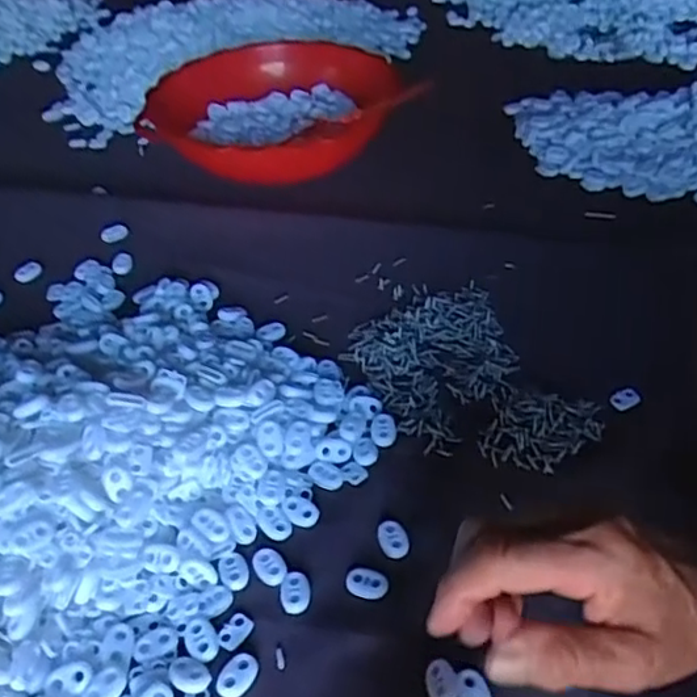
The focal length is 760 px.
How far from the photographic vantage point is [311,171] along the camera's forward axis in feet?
2.207

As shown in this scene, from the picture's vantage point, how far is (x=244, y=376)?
0.494m

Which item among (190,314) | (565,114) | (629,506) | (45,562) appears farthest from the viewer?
(565,114)

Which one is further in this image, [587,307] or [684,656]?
[587,307]

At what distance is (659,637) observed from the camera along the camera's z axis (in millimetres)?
274

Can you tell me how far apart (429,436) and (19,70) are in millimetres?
825

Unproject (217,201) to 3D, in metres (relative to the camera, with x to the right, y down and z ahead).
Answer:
(-0.118, -0.132, 0.687)

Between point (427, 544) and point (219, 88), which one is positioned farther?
point (219, 88)

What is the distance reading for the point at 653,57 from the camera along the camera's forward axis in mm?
896

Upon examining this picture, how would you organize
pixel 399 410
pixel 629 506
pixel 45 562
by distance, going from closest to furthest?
pixel 45 562 < pixel 629 506 < pixel 399 410

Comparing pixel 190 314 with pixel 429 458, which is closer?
pixel 429 458

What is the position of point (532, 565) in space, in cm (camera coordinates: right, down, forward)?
(6.7, 7.9, 27.6)

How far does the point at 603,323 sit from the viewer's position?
2.305 ft

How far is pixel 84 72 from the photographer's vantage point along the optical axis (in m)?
0.954

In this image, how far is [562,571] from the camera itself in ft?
0.900

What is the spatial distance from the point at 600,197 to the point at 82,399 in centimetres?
49.0

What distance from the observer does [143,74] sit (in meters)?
0.882

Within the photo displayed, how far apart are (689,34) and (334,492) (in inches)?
30.73

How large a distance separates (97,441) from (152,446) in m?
0.031

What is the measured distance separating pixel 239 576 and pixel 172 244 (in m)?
0.321

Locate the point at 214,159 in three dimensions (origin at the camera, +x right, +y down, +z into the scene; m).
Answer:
(-0.119, -0.168, 0.679)

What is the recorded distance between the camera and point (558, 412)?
481 millimetres

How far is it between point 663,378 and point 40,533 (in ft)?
1.934
